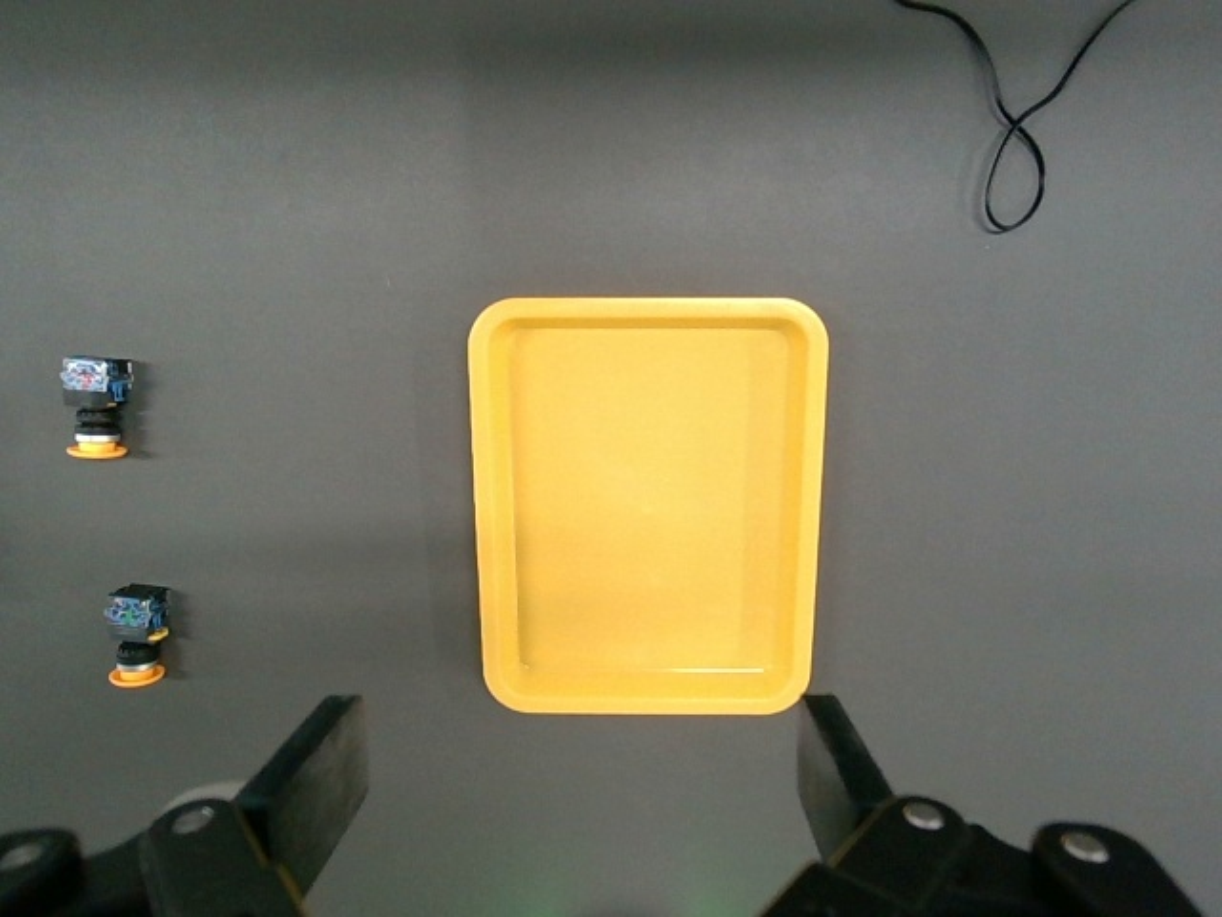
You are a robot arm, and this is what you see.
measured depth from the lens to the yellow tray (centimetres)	58
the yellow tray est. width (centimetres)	26
